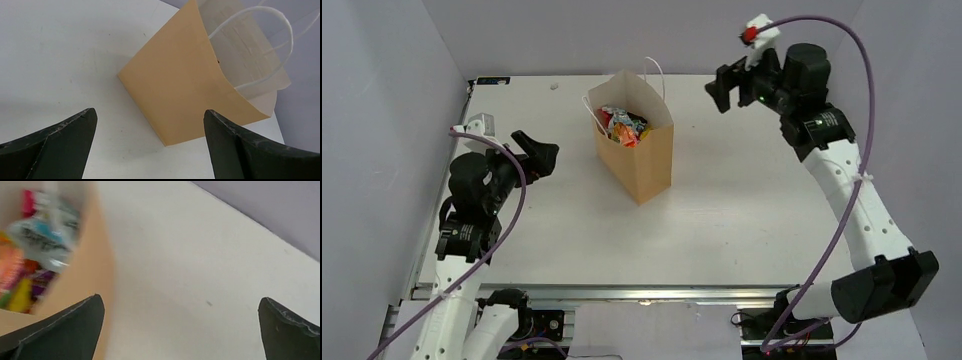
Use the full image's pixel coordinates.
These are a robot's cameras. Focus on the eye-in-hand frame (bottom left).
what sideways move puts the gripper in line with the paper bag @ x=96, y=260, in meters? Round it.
Left by 0.11 meters.
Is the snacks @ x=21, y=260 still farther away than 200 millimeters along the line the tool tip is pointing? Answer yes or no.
No.
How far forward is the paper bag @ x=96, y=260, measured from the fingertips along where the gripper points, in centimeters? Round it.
Approx. 15 centimeters.
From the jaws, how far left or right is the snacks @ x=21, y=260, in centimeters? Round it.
Left by 19 centimeters.
